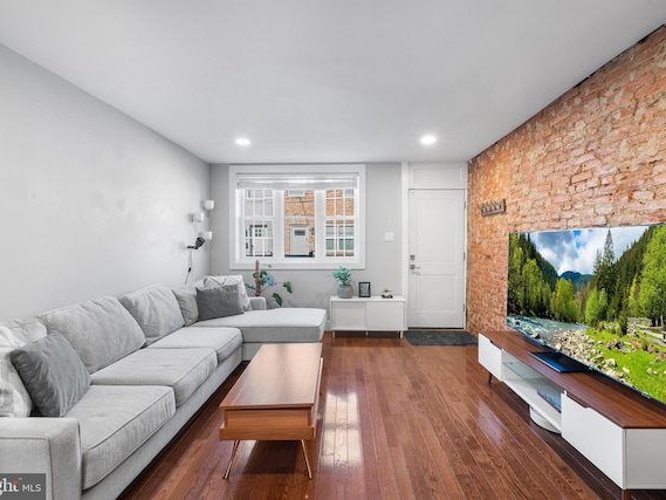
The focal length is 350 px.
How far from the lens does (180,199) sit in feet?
14.1

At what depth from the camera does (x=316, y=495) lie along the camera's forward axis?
69.7 inches

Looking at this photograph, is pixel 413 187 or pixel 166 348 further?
pixel 413 187

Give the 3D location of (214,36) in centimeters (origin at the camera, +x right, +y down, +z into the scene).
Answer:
(-67, -121, 198)

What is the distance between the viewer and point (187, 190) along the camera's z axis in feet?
14.7

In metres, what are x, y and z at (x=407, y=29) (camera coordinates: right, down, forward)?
(0.41, -1.20, 1.89)

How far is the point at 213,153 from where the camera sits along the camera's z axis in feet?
15.1

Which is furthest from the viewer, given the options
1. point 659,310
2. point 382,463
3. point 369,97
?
point 369,97

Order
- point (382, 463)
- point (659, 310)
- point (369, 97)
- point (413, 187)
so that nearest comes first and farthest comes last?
point (659, 310) < point (382, 463) < point (369, 97) < point (413, 187)

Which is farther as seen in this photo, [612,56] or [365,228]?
[365,228]

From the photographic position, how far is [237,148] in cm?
430

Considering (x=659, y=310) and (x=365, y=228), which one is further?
(x=365, y=228)

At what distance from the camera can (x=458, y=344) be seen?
4373 mm

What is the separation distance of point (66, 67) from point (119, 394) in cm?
216

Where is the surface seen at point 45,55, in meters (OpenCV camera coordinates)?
(-1.81, -1.23, 2.22)

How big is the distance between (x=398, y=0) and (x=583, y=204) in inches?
76.8

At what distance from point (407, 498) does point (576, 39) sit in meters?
2.67

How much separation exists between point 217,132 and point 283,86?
1.42 m

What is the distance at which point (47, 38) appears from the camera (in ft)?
6.65

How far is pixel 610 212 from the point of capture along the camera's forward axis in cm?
224

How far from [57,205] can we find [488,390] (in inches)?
146

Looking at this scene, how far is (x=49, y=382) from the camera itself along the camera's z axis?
1727mm

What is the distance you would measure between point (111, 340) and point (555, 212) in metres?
3.60
